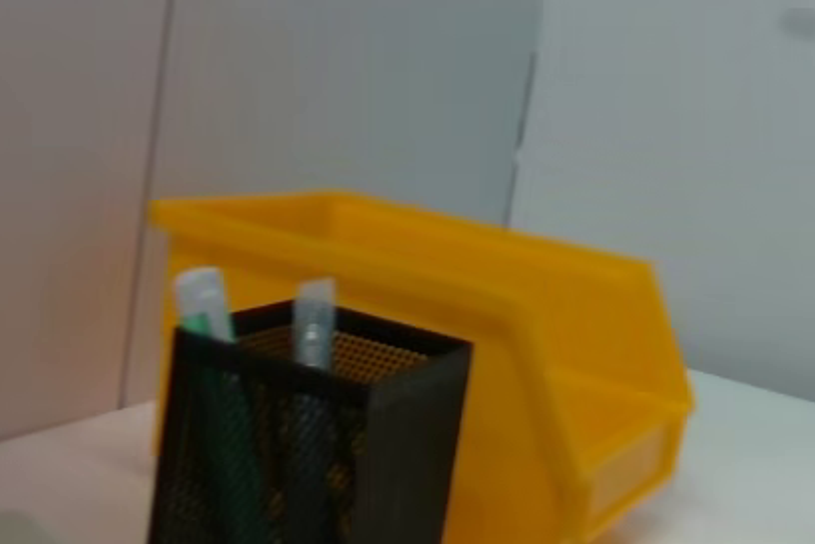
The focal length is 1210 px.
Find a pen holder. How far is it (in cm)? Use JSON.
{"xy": [300, 497], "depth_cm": 36.4}
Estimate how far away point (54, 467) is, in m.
0.54
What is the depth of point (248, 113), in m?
0.66
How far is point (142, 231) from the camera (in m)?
0.60
